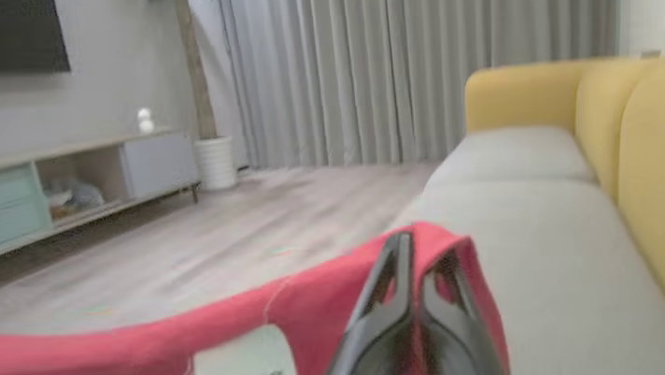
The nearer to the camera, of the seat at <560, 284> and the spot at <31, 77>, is the seat at <560, 284>.
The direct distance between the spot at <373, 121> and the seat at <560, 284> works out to 3.13 metres.
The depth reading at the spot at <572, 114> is 2.25 metres.
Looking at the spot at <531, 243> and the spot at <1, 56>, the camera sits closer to the spot at <531, 243>.
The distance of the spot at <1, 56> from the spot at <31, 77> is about 0.20 metres.
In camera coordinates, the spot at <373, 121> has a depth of 3.70 metres.
